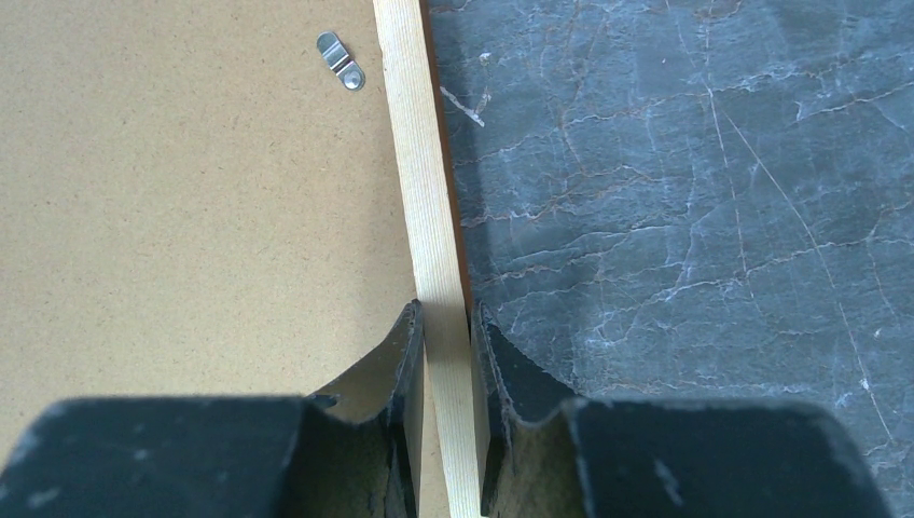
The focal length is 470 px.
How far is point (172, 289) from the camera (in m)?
0.169
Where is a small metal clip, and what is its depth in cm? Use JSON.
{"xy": [337, 58], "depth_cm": 15.9}
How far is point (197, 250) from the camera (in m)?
0.168
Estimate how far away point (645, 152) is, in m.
0.154
